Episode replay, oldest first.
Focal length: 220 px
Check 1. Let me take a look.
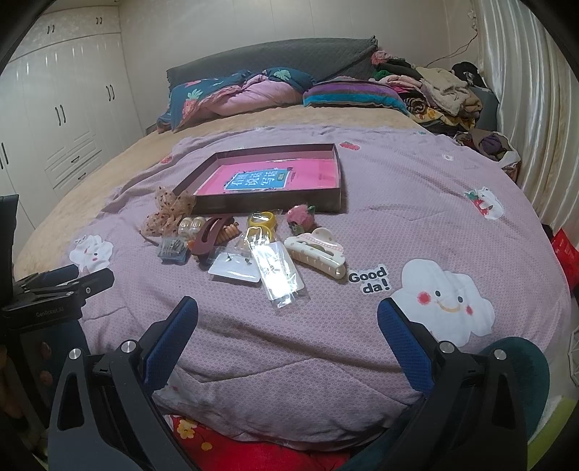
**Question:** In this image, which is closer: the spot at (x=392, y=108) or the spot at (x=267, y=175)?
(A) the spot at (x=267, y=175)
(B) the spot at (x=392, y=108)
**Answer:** (A)

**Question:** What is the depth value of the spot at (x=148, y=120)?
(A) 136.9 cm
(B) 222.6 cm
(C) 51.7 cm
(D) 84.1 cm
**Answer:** (B)

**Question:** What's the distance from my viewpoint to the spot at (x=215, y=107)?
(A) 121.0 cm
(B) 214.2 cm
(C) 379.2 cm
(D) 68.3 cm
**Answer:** (A)

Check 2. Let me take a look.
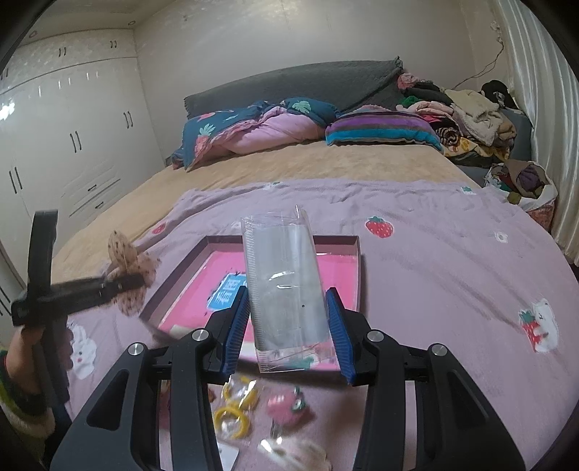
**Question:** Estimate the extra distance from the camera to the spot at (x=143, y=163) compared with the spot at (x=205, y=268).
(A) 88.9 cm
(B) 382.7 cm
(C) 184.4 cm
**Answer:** (C)

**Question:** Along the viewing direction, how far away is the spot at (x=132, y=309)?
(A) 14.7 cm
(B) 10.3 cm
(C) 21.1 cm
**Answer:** (C)

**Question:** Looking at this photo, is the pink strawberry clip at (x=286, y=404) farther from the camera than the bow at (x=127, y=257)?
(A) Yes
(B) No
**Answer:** (B)

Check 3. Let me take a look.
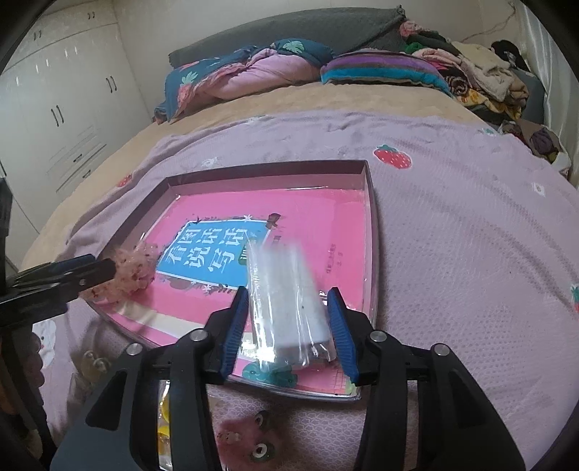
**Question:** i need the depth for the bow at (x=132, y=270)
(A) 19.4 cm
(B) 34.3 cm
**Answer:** (A)

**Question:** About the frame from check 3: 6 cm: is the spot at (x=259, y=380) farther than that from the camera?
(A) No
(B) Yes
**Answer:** (B)

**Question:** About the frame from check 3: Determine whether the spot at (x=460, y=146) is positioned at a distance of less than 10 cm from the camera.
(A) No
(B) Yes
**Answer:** (A)

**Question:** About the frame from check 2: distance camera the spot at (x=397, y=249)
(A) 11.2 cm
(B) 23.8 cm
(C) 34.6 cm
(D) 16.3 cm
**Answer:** (C)

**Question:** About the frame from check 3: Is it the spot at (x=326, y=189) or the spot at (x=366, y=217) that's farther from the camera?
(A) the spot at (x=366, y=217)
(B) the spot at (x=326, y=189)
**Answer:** (B)

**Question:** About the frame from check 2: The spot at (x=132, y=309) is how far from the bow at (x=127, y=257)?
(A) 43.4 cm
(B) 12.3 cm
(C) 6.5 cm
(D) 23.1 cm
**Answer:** (C)

